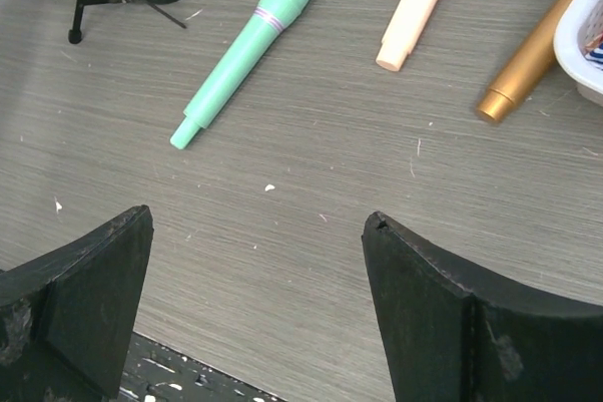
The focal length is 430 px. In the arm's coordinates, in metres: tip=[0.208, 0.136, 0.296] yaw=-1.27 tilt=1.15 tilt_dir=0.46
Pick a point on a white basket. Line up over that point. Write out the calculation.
White basket: pixel (589, 18)
Where the gripper would land: (360, 257)
Gap right in the picture ≈ 0.179 m
Gap up in the picture ≈ 0.154 m
Picture right, in the arm's axes = (cos(yaw), sin(yaw)) = (cos(-1.27), sin(-1.27)) = (0.296, -0.955)
Picture up, in the arm's axes = (-sin(yaw), cos(yaw)) = (0.955, 0.296)
Move = gap right · picture right + gap up · picture up = 0.179 · (0.296, -0.955) + 0.154 · (0.955, 0.296) = (0.200, -0.125) m
Goal = tip + move = (0.208, 0.136) + (0.200, -0.125) = (0.408, 0.011) m
Length of the move = √(0.200² + (-0.125)²) = 0.236 m
Lined up before moving (within 0.02 m)? 0.236 ≥ 0.02, so no
